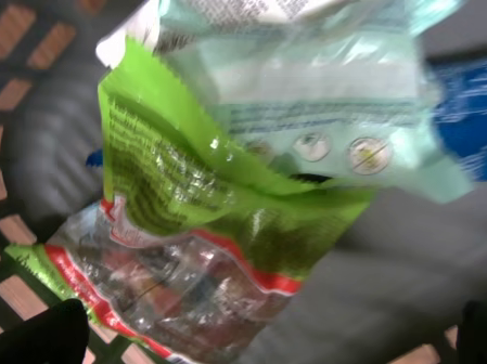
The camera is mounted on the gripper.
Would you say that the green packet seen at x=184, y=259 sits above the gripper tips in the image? Yes.
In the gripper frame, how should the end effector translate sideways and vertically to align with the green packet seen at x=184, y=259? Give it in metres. The gripper should go 0.037 metres to the left and 0.026 metres down.
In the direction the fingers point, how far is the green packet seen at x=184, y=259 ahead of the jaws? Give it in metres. 0.063 metres.
